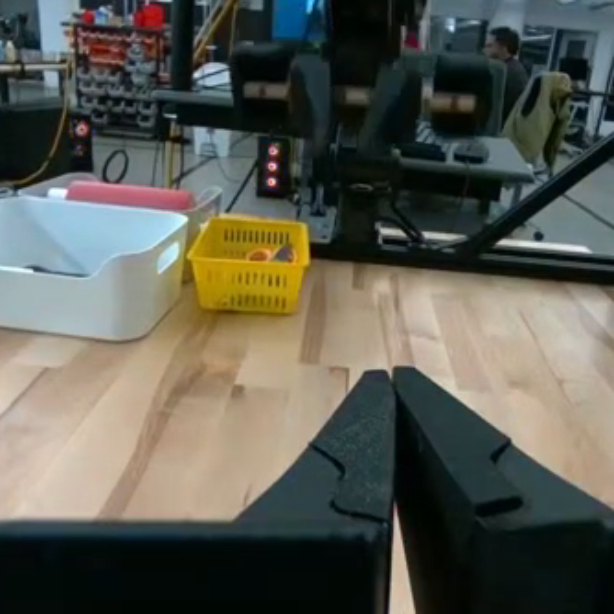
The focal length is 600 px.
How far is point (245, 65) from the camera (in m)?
0.438
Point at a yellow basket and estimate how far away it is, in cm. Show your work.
Position in the image: (249, 263)
Edge pixels: (188, 260), (305, 268)
Size in the image = √((305 - 188)² + (268 - 260)²) = 117 px
Real size ≈ 11.0 cm
Distance = focal length · real size / size in the image = 600 · 11.0 / 117 = 56.4 cm
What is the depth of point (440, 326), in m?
0.590
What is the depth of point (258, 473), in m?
0.363
